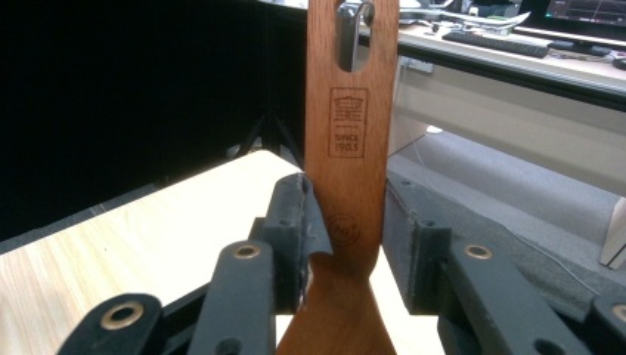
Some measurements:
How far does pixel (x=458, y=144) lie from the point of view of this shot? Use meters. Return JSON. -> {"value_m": 2.441}
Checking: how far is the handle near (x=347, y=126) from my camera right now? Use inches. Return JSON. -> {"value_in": 3.5}
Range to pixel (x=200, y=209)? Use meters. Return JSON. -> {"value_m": 0.591}
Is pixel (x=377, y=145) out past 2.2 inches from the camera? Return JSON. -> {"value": true}
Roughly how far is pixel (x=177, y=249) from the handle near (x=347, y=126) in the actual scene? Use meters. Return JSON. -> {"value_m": 0.495}
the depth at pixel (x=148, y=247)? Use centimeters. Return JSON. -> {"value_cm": 51.1}
